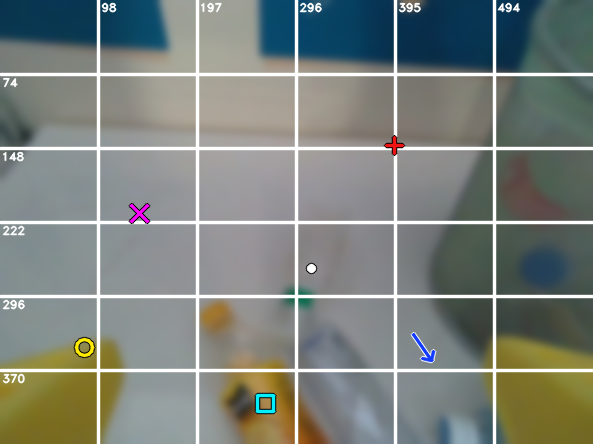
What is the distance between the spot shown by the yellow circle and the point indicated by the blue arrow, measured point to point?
approx. 36 cm
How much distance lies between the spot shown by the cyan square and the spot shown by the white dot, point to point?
approx. 14 cm
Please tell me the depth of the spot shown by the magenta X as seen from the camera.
approx. 47 cm
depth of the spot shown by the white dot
approx. 37 cm
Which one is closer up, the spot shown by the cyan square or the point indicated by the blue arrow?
the spot shown by the cyan square
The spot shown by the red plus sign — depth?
approx. 60 cm
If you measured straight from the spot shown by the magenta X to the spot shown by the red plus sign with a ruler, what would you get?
approx. 40 cm
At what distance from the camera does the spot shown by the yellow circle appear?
approx. 8 cm
